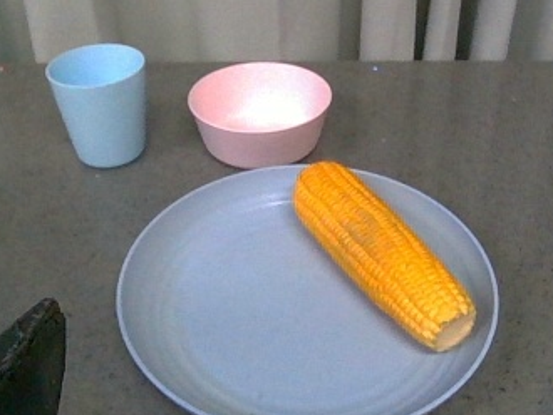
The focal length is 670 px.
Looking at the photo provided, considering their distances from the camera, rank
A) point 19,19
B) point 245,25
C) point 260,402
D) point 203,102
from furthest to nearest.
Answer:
point 19,19 > point 245,25 > point 203,102 > point 260,402

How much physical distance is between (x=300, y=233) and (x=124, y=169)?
0.174 metres

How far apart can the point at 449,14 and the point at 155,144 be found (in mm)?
332

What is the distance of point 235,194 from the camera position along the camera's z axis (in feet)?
1.601

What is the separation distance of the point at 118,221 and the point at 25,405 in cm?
42.6

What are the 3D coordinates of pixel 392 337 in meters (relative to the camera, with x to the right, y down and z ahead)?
(0.069, 0.076, 0.399)

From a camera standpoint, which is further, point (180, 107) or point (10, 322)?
point (180, 107)

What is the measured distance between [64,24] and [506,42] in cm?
47.0

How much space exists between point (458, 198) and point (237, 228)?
175 millimetres

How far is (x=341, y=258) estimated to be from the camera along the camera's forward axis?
42.1 centimetres

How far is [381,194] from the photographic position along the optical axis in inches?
18.70

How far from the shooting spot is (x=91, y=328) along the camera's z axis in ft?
1.368

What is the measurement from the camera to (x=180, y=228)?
459 mm

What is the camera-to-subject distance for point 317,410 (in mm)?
362

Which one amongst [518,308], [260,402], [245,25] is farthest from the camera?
[245,25]

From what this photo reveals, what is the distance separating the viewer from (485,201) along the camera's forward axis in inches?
20.28

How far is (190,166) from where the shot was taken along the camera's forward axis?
22.17 inches

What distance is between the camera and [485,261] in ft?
1.355

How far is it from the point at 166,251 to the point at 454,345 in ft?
0.627

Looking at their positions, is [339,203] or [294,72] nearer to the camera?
[339,203]

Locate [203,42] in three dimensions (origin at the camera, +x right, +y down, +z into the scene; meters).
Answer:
(-0.079, -0.180, 0.719)

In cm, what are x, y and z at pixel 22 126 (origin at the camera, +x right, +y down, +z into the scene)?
(-23.8, -7.7, 62.2)

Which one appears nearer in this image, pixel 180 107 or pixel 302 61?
pixel 180 107
